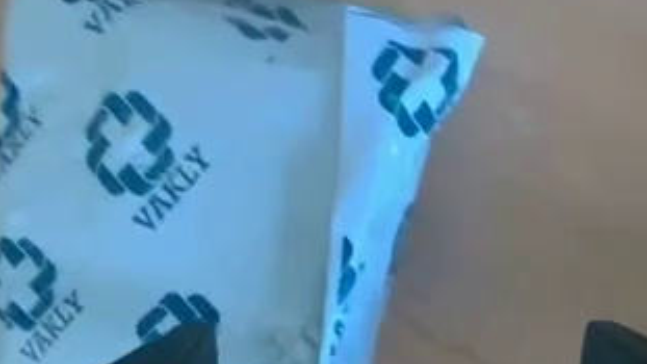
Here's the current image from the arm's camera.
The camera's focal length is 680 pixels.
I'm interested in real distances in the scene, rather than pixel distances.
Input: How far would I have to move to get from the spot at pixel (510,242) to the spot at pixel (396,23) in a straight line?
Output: approx. 6.3 centimetres
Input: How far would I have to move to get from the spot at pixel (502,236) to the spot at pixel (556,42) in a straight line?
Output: approx. 4.8 centimetres
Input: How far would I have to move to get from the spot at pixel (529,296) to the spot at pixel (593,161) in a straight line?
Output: approx. 3.7 centimetres
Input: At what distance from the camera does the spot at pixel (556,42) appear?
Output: approx. 15.9 centimetres
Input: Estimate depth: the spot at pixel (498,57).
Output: approx. 16.5 centimetres
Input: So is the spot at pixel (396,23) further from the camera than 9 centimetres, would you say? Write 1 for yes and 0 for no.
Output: 1
